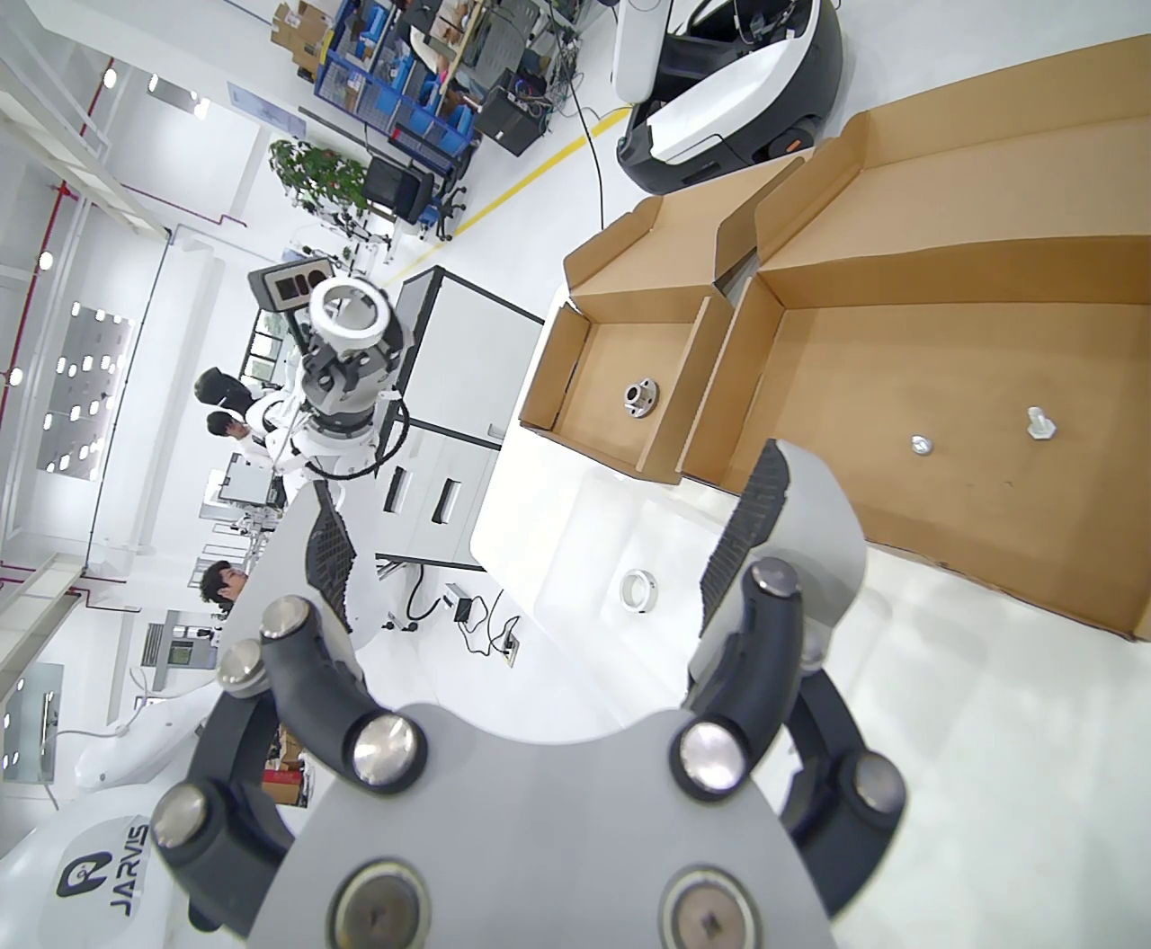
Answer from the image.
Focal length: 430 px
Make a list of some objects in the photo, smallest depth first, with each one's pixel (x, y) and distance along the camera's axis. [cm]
1. silver bolt: [702, 909], 4.3 cm
2. silver bolt: [385, 905], 4.4 cm
3. silver bolt: [710, 756], 5.3 cm
4. silver bolt: [384, 750], 5.6 cm
5. silver bolt: [182, 812], 5.6 cm
6. silver bolt: [877, 781], 6.2 cm
7. silver bolt: [241, 672], 7.2 cm
8. silver bolt: [777, 577], 7.2 cm
9. silver bolt: [286, 615], 7.6 cm
10. white ring: [637, 591], 51.7 cm
11. cardboard box: [649, 301], 57.1 cm
12. white mobile robot: [745, 84], 113.1 cm
13. black office chair: [410, 194], 344.3 cm
14. cardboard box: [304, 31], 347.0 cm

